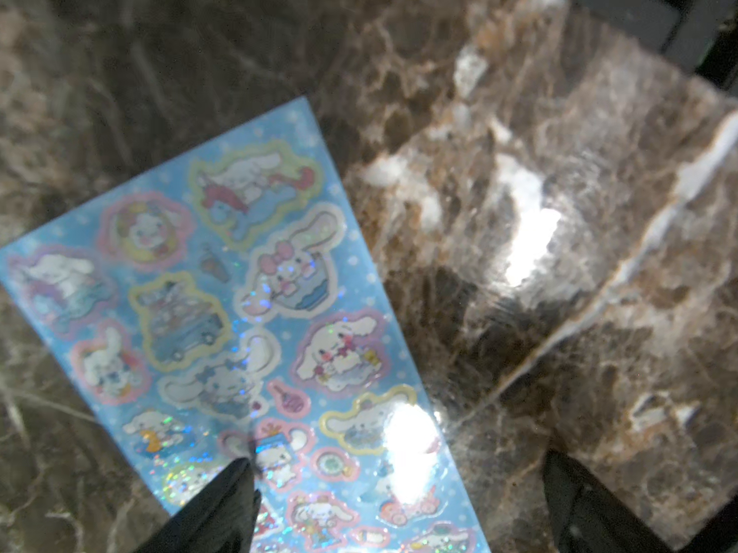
- Is the light-blue cartoon sticker sheet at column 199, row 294 less than 6.5in away from the gripper tips or not? Answer yes or no.
- yes
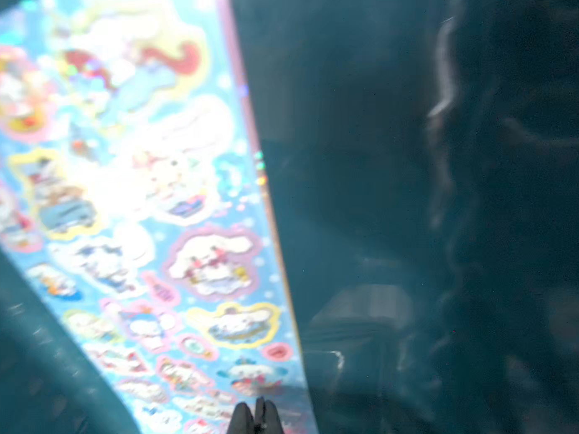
- Is the light-blue cartoon sticker sheet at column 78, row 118 less than 3in away from the gripper tips or not? Answer yes or no.
- no
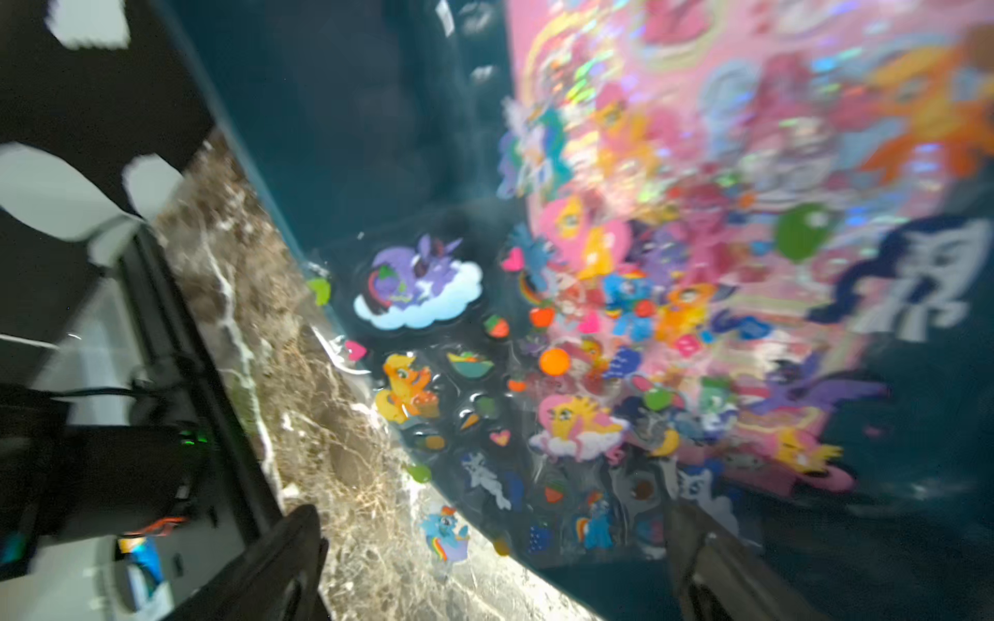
- Is the pink cartoon-character sheet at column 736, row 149 less than 2in away from the gripper tips or not? Answer yes or no.
- no
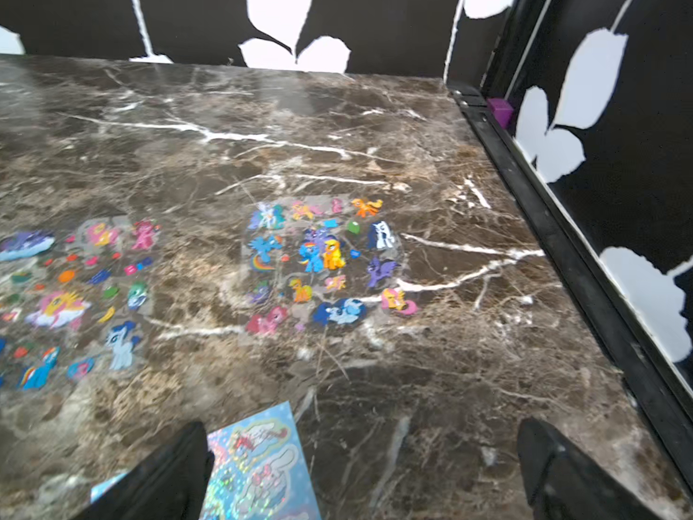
- Is the light-blue cartoon sticker sheet at column 260, row 492 less than 1.5in away from the gripper tips or not? Answer yes or no.
- no
